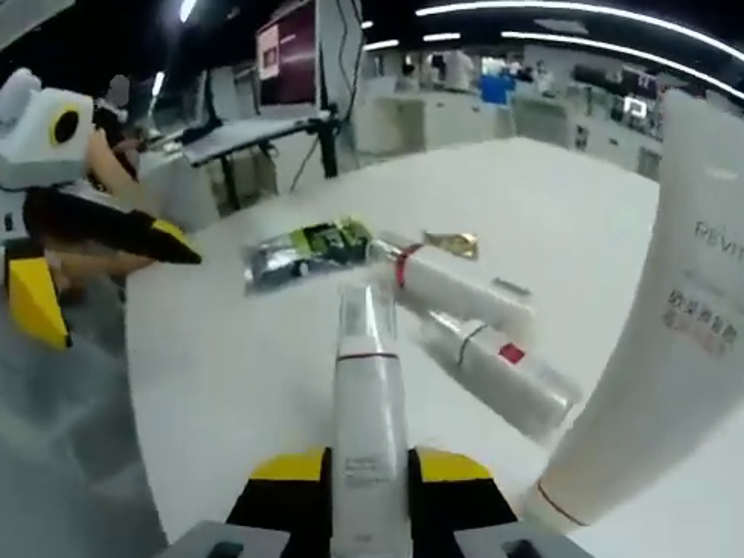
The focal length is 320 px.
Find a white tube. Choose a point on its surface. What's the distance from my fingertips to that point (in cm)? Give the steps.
Where the fingertips would meet: at (398, 440), depth ~ 12.8 cm
White tube: at (369, 467), depth ~ 10.2 cm
Forward = object depth - fingertip depth = 10.2 - 12.8 = -2.6 cm
Right of the fingertips ~ -1.2 cm
Down from the fingertips ~ 0.0 cm
Total distance = sqrt(forward**2 + right**2 + down**2) = sqrt((-2.6)**2 + (-1.2)**2 + 0.0**2) = 2.9 cm
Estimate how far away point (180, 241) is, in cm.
21.0
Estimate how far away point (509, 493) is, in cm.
15.0
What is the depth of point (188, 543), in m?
0.05
